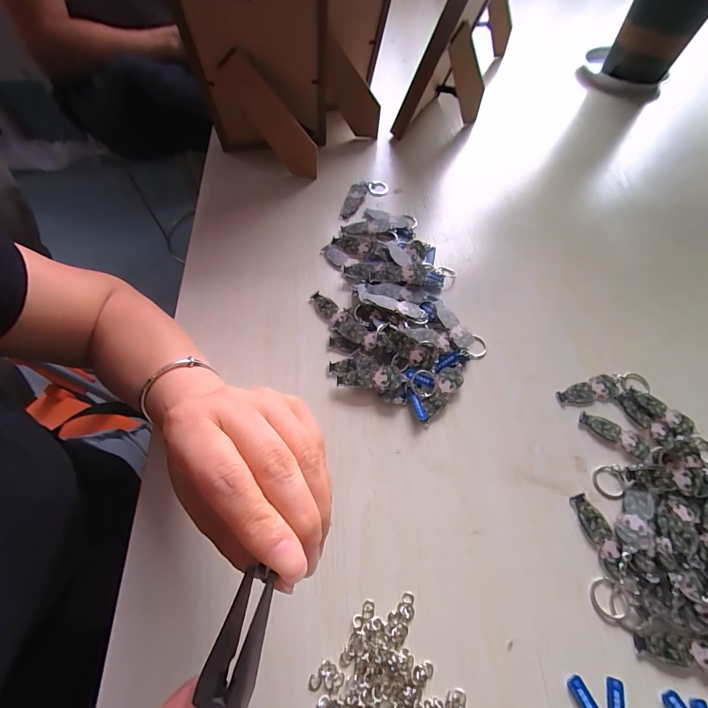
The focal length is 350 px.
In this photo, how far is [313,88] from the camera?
409 mm

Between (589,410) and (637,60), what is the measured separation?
0.697 meters

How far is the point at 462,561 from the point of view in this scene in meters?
0.257

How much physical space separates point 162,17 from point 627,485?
1.086 metres

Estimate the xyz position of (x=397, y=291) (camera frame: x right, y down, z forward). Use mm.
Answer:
(45, -65, 362)

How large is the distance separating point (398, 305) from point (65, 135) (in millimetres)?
2020

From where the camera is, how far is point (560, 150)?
733mm

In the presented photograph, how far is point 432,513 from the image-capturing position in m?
0.270

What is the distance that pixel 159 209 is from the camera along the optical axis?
4.132 feet

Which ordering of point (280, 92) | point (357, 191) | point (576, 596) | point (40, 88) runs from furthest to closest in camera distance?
1. point (40, 88)
2. point (357, 191)
3. point (280, 92)
4. point (576, 596)

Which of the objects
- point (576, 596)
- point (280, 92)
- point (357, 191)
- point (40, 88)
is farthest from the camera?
point (40, 88)

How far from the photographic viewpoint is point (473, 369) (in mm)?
336

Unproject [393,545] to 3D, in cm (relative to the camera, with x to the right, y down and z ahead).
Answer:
(2.9, 14.4, 26.1)

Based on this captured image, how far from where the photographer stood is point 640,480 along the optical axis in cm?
28.3

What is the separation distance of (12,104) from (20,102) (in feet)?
0.114

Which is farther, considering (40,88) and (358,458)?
(40,88)

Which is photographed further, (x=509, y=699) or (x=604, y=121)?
(x=604, y=121)

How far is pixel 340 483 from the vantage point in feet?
0.920

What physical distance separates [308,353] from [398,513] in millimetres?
163

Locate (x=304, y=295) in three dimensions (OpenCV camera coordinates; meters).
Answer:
(-0.053, -0.063, 0.373)

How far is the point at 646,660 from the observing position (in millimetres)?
232

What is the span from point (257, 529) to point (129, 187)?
6.997 feet

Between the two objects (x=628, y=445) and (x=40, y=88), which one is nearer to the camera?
(x=628, y=445)
